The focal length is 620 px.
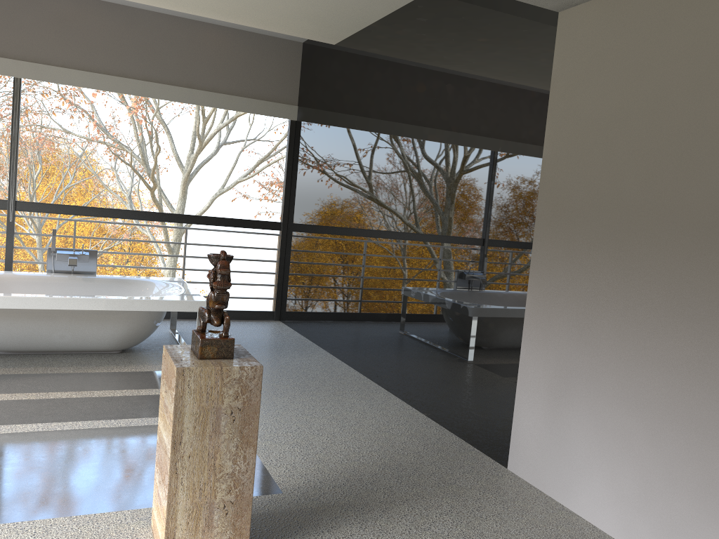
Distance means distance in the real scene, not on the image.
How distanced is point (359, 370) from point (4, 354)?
2.61 meters

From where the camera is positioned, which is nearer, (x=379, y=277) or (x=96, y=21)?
(x=379, y=277)

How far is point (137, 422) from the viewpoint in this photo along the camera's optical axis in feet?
11.2

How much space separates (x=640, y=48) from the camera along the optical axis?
102 inches

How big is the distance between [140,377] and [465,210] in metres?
2.45

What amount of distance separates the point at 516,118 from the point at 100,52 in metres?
4.29

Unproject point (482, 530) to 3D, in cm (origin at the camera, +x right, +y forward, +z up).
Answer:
(51, 255, -110)

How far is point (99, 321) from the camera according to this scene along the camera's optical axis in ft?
14.9

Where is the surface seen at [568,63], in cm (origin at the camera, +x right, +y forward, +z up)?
(100, 297, 95)

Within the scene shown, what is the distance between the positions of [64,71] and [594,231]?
5.03m

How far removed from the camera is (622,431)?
2.58m

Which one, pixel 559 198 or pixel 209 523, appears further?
pixel 559 198

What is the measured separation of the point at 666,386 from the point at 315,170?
423 centimetres

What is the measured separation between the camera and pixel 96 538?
2.23m

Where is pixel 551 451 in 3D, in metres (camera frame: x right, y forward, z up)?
(0.91, 2.94, -0.89)

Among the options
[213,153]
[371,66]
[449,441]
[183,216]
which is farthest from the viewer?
[213,153]

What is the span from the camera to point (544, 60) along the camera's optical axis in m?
3.13

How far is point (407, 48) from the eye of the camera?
4.46 metres

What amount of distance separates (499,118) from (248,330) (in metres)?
3.64

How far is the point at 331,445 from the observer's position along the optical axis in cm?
333

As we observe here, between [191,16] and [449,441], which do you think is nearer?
[449,441]

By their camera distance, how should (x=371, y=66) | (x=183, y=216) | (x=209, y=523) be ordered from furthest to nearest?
(x=183, y=216), (x=371, y=66), (x=209, y=523)

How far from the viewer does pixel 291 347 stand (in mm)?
5584
